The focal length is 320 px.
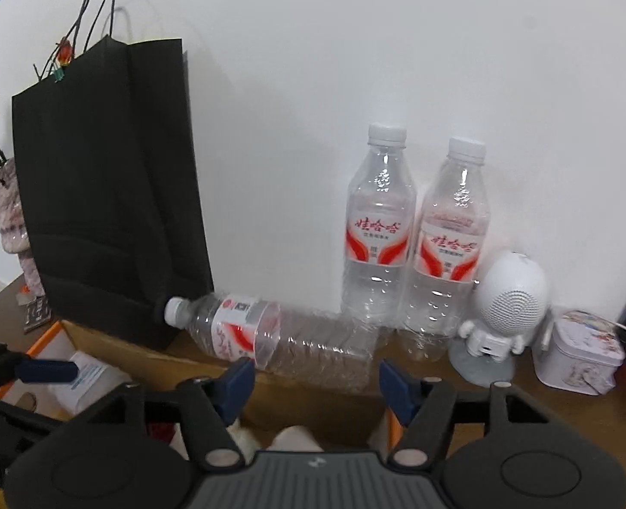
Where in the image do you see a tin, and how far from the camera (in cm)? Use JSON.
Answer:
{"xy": [581, 352], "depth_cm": 23.8}

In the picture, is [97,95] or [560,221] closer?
[97,95]

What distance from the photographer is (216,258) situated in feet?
1.309

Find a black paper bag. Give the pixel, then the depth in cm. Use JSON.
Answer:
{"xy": [111, 193], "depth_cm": 24.6}

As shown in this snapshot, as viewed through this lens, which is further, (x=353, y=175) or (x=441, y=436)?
(x=353, y=175)

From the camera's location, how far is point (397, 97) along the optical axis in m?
0.261

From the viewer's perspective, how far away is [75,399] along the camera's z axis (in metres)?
0.200

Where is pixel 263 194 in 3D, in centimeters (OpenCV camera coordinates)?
(-5.3, -6.6, 34.2)

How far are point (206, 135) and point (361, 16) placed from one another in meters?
0.203

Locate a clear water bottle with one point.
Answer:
(269,335)

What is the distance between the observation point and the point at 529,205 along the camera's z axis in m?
0.269

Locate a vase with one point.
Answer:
(10, 209)

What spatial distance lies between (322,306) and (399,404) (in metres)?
0.297

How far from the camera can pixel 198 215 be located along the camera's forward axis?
367 millimetres

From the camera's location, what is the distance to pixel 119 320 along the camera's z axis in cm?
32.1

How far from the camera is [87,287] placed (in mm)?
320

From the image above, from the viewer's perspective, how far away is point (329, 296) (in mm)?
384

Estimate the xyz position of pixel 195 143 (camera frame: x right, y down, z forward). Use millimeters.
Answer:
(-132, -127, 331)

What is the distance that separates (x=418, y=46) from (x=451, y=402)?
0.283 meters

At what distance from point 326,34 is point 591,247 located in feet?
1.171

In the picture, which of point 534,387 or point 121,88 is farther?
point 534,387
